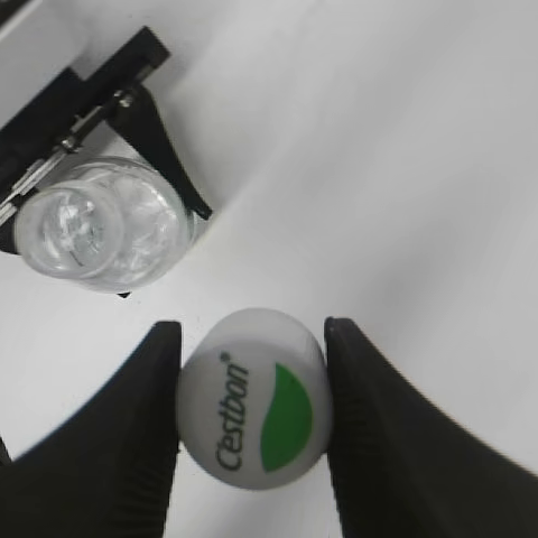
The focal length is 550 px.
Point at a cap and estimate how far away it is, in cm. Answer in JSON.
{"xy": [254, 397], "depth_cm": 9.9}
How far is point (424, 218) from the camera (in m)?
0.340
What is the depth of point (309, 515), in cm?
35.8
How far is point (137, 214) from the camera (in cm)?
22.1
